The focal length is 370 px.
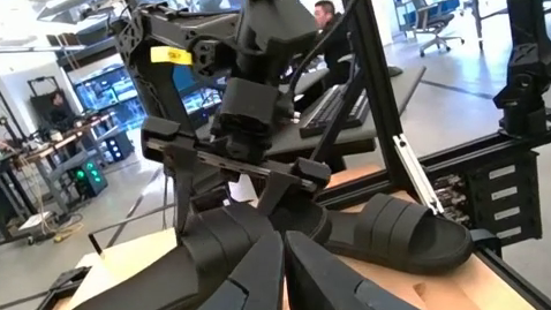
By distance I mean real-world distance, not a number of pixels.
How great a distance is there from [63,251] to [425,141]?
330.6cm

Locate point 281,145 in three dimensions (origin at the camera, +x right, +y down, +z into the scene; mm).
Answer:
(14, -23, 983)

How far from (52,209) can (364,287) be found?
16.187 ft

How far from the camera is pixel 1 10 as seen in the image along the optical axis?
4797 mm

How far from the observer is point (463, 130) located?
3045mm

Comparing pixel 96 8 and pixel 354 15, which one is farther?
pixel 96 8

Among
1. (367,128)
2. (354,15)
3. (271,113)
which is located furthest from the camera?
(367,128)

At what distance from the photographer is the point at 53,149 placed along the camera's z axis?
4.410 meters

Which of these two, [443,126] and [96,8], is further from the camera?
[96,8]

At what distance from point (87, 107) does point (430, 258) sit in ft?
18.892

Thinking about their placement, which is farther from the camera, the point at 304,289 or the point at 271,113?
the point at 271,113

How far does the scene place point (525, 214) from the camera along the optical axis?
2.371 feet

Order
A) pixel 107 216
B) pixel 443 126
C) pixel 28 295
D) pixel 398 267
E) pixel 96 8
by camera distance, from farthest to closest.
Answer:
pixel 96 8
pixel 107 216
pixel 443 126
pixel 28 295
pixel 398 267

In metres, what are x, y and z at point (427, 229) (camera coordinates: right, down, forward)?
(0.206, 0.103, 0.522)

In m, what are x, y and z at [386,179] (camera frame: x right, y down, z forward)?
(0.211, 0.048, 0.734)

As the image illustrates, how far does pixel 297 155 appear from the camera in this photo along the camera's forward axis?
93.9cm

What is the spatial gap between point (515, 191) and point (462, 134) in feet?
8.149

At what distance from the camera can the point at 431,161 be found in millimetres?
740

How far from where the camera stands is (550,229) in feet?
6.048

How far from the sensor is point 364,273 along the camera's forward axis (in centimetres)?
52.1

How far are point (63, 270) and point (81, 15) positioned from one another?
153.19 inches

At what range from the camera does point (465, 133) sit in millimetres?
2993

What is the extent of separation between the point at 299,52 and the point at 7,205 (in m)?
4.749
